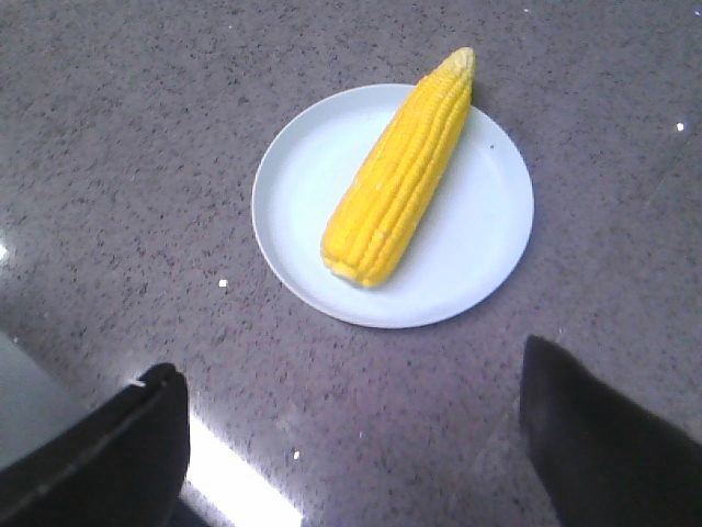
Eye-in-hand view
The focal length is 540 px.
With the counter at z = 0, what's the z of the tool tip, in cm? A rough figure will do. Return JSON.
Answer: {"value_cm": 21}
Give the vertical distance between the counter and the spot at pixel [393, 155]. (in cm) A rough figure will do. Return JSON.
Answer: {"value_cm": 5}
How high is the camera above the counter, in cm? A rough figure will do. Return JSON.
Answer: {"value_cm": 33}
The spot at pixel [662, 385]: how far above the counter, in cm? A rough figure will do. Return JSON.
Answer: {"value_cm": 0}
